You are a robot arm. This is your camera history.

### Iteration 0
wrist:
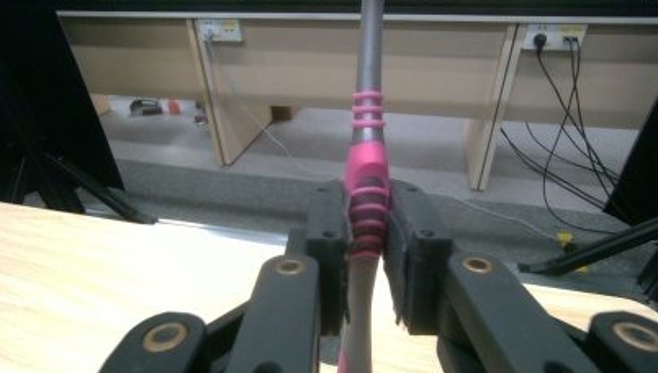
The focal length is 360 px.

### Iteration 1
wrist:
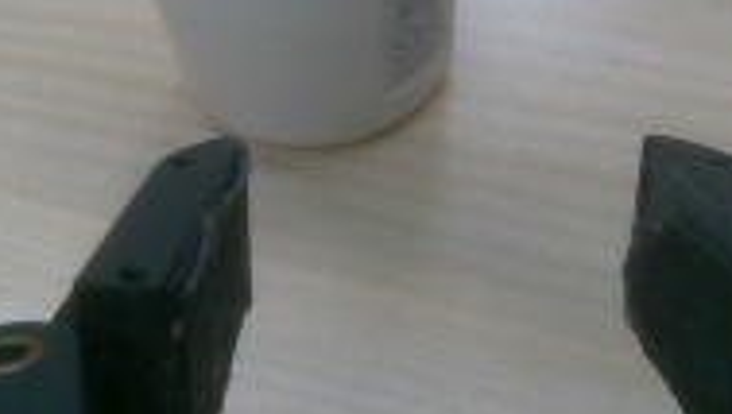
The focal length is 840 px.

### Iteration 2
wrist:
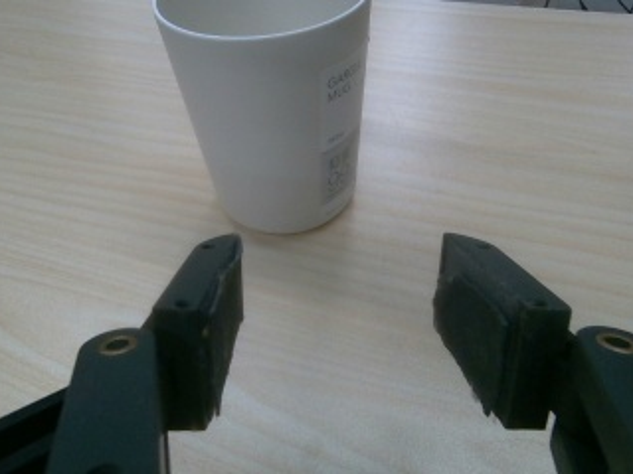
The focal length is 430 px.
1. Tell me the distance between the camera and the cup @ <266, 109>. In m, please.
0.15 m
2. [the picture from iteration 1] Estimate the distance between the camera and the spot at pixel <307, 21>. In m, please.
0.17 m
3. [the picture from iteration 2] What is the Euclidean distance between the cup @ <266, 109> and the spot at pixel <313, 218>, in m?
0.06 m
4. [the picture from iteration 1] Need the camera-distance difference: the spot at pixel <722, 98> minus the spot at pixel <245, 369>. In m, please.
0.03 m
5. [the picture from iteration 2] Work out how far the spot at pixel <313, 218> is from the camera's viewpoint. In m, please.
0.20 m
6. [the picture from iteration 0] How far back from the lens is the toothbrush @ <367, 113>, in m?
0.10 m
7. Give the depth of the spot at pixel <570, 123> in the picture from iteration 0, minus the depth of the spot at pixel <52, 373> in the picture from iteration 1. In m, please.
1.19 m
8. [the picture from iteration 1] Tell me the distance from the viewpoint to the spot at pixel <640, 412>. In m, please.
0.16 m
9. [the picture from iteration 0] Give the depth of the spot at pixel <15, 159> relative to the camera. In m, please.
1.23 m
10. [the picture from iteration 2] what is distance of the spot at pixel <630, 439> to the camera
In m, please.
0.05 m
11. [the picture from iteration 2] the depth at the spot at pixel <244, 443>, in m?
0.15 m
